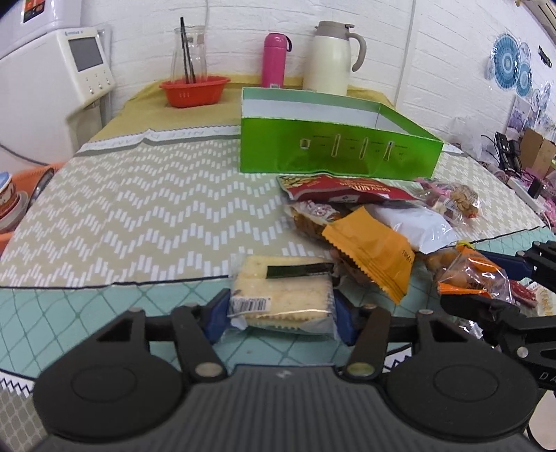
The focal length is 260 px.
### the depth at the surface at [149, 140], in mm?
357mm

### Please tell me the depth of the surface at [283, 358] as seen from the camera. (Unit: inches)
5.5in

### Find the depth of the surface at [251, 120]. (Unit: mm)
256mm

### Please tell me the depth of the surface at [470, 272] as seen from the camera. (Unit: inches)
5.4in

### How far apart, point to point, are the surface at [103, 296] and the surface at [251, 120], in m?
0.220m

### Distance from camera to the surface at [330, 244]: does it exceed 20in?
no

